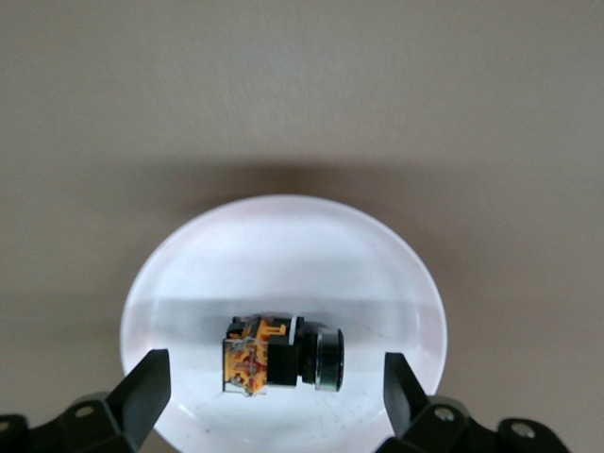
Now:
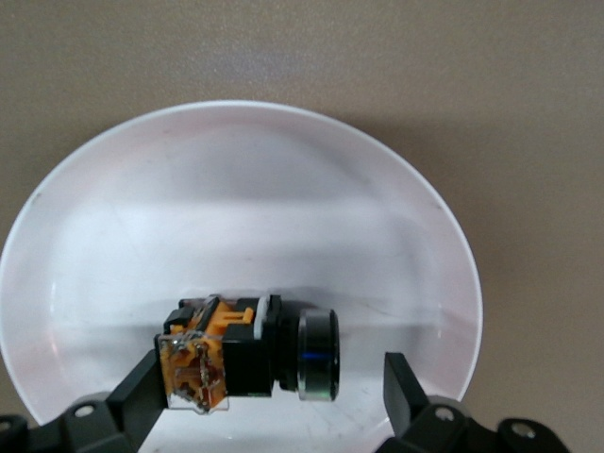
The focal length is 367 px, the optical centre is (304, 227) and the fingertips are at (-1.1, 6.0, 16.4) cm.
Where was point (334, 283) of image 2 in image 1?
[341, 310]
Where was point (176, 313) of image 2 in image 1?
[233, 326]
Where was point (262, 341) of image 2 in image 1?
[294, 347]
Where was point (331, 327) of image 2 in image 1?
[339, 341]
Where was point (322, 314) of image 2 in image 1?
[332, 332]
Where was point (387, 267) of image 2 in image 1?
[380, 301]
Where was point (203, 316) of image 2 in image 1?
[252, 328]
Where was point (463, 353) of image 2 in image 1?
[434, 363]
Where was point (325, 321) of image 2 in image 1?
[334, 336]
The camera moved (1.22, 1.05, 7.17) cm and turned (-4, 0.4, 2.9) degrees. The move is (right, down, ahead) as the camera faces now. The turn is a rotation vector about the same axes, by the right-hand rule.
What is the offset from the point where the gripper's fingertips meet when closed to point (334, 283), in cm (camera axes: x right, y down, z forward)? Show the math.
Match in image 1: (341, 310)
Lens distortion: small
Corrected for the turn = (341, 310) rotated by (4, -0.4, -2.9) degrees = (341, 282)
Disparity in x = 341 - 334 = 7 px, too small to triangulate
Estimated depth: about 15.7 cm
Right of the camera = (x - centre x) * depth / focal length = (334 - 304) * 15.7 / 367 = 1.3 cm
Down from the camera = (y - centre y) * depth / focal length = (283 - 227) * 15.7 / 367 = 2.4 cm
From the fingertips = (right, down, depth) - fingertips = (1.3, 2.4, 15.7) - (-1.1, 6.0, 16.4) = (2.4, -3.6, -0.7) cm
Between the fingers? no
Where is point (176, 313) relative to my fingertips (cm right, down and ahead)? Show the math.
Match in image 1: (233, 326)
Lens distortion: small
Corrected for the turn = (233, 326) rotated by (4, -0.4, -2.9) degrees = (236, 303)
Disparity in x = 236 - 176 = 60 px
Pixels from centre = 236 - 304 = -68 px
Depth = (focal length * move right - pixels from centre * move ahead) / disparity = (367 * 1.22 - (-68) * 7.17) / 60 = (447.74 - (-487.56)) / 60 = 935.3 / 60 = 15.6 cm
Right of the camera = (x - centre x) * depth / focal length = (176 - 304) * 15.6 / 367 = -5.4 cm
Down from the camera = (y - centre y) * depth / focal length = (313 - 227) * 15.6 / 367 = 3.7 cm
From the fingertips = (right, down, depth) - fingertips = (-5.4, 3.7, 15.6) - (-1.1, 6.0, 16.4) = (-4.3, -2.3, -0.8) cm
Between the fingers? no
